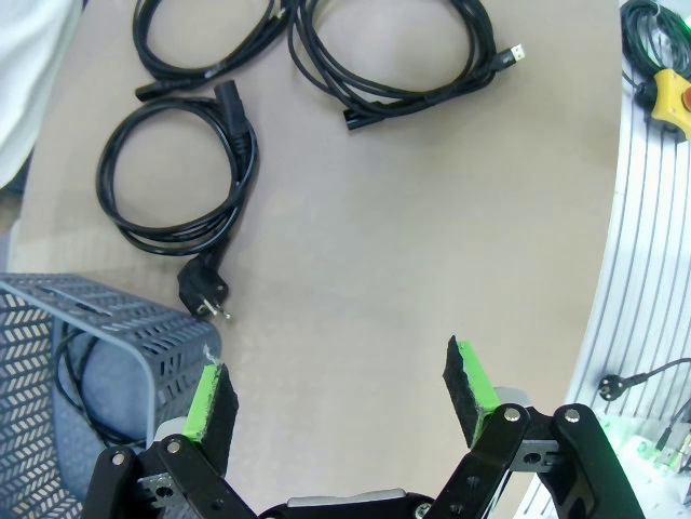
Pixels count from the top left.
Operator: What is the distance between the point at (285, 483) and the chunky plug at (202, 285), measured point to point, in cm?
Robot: approx. 19.7 centimetres
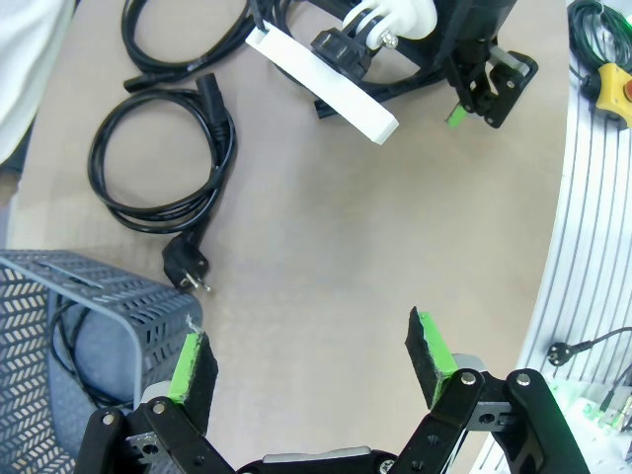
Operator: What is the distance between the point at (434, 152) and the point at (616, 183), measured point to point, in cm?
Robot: approx. 38.1 centimetres
